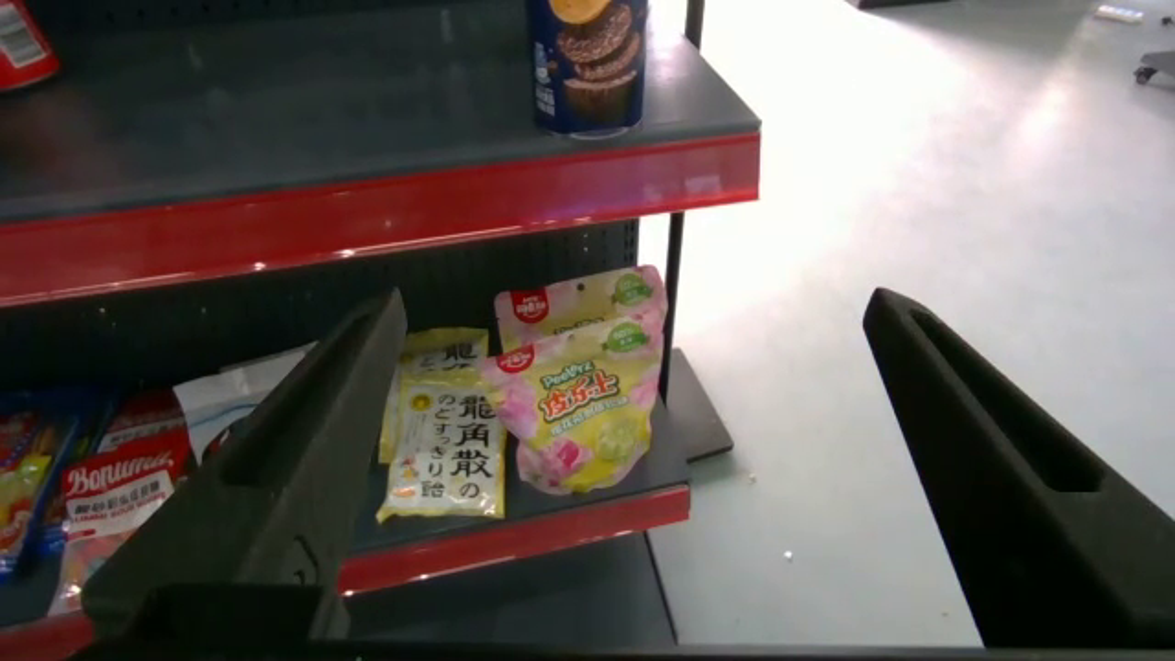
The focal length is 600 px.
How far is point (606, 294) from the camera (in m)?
0.620
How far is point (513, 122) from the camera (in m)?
0.369
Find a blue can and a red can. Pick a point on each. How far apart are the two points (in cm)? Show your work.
Blue can: pixel (584, 30), depth ≈ 31.3 cm
Red can: pixel (30, 63), depth ≈ 41.2 cm
Offset across the image ≈ 38.6 cm
Depth offset = 41.2 − 31.3 = 9.9 cm
Straight-line distance = √(offset across the image² + depth offset²) = √(38.6² + 9.9²) = 39.8 cm
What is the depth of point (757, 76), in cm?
261.5
